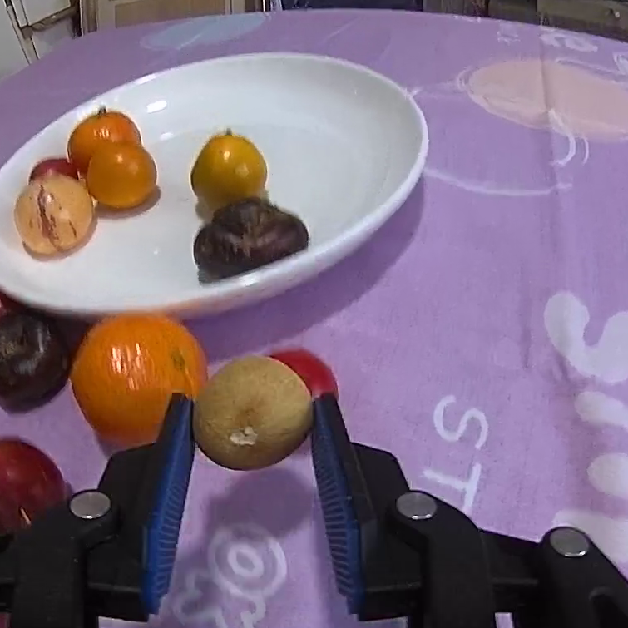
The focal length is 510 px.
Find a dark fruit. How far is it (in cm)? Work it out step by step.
Pixel: (247, 233)
Edges: (194, 252), (297, 217)
Span in pixels = √((297 - 194)² + (252 - 217)²) = 109 px
Physical span ≈ 4.7 cm
Distance from the camera = focal length × physical span / span in pixels = 510 × 4.7 / 109 = 22.0 cm
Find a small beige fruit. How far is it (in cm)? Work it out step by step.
Pixel: (256, 409)
Edges: (208, 458), (295, 371)
Span in pixels = √((295 - 208)² + (458 - 371)²) = 123 px
Physical span ≈ 2.9 cm
Distance from the camera = focal length × physical span / span in pixels = 510 × 2.9 / 123 = 12.0 cm
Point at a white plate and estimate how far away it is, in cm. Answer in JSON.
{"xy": [339, 135], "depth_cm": 30.2}
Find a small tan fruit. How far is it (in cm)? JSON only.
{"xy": [52, 210], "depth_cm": 24.8}
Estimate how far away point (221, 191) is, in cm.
24.9
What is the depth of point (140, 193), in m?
0.273
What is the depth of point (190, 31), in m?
0.598
